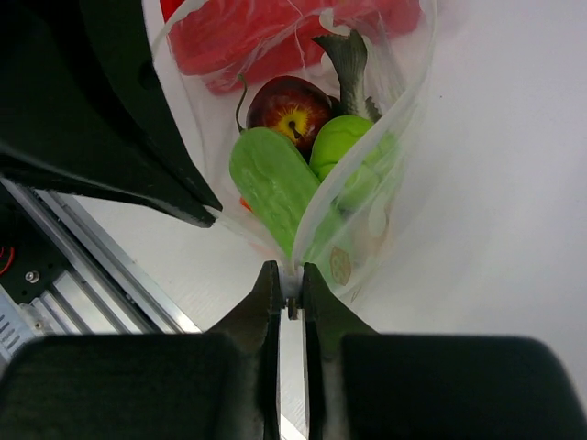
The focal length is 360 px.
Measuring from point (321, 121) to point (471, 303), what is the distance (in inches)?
8.91

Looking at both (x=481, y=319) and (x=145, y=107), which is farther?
(x=481, y=319)

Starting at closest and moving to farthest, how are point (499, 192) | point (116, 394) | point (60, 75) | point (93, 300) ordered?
point (116, 394) → point (60, 75) → point (499, 192) → point (93, 300)

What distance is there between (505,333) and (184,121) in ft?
1.375

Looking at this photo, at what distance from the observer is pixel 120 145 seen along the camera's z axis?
0.101 m

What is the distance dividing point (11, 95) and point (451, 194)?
0.377 meters

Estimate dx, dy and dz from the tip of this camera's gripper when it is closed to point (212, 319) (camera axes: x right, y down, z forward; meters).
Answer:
(-0.087, 0.081, 0.227)

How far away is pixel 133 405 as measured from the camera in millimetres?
30

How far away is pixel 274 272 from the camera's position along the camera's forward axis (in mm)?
130

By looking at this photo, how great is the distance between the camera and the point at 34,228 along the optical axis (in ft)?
1.381

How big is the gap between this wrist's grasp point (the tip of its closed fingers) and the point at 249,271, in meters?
0.241

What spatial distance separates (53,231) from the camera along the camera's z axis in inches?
16.66

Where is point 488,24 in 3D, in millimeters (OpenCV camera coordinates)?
(226, -236, 419)

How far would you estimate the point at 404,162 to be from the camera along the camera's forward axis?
0.390 meters

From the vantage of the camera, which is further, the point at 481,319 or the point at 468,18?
the point at 468,18

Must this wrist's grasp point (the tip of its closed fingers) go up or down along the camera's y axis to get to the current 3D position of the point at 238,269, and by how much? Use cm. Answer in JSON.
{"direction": "down", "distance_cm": 2.9}

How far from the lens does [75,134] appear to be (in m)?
0.084

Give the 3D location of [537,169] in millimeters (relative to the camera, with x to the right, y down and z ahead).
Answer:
(250, -57, 370)

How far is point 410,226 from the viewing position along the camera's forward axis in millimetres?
372

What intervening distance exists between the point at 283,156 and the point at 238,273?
0.192 metres

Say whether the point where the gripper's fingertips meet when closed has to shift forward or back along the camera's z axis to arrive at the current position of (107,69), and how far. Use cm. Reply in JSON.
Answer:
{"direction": "back", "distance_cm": 6.7}

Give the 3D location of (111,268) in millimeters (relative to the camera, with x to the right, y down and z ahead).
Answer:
(-212, 50, 407)

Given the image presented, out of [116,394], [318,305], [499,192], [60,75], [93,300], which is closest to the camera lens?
[116,394]

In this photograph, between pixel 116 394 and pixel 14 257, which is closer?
pixel 116 394

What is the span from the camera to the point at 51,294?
40.7cm

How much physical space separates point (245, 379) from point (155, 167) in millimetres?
89
